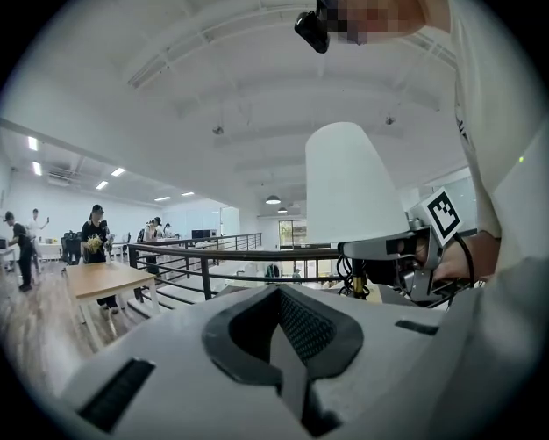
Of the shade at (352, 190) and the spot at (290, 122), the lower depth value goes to the shade at (352, 190).
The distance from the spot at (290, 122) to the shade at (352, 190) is 3.66 metres.
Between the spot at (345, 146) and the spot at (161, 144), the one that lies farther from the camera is the spot at (161, 144).
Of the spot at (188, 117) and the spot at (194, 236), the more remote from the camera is the spot at (194, 236).
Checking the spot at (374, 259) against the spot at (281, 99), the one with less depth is the spot at (374, 259).
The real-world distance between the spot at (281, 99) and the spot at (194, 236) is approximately 5.04 metres.
